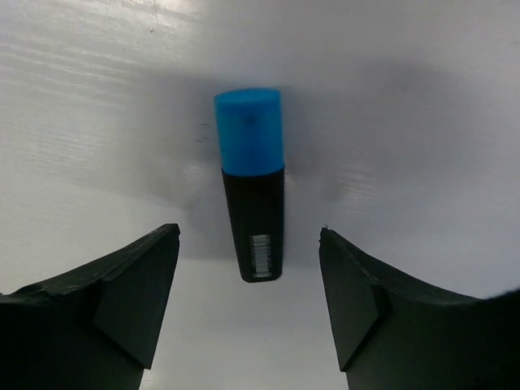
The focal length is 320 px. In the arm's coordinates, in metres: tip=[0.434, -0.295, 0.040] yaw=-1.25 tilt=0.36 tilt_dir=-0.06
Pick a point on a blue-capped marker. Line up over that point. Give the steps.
Blue-capped marker: pixel (253, 204)
Spot straight below the gripper: (246, 227)
Error right in the picture ≈ 0.003 m
Error up in the picture ≈ 0.014 m
Picture right, in the arm's axes = (cos(yaw), sin(yaw)) = (cos(-1.25), sin(-1.25)) = (0.315, -0.949)
Picture up, in the arm's axes = (-sin(yaw), cos(yaw)) = (0.949, 0.315)
Move = error right × picture right + error up × picture up = 0.003 × (0.315, -0.949) + 0.014 × (0.949, 0.315) = (0.014, 0.002) m
New position = tip + move = (0.434, -0.295) + (0.014, 0.002) = (0.448, -0.293) m
Length of the move = √(0.014² + 0.002²) = 0.014 m
Lined up already (within 0.02 m)? 0.014 < 0.02, so yes
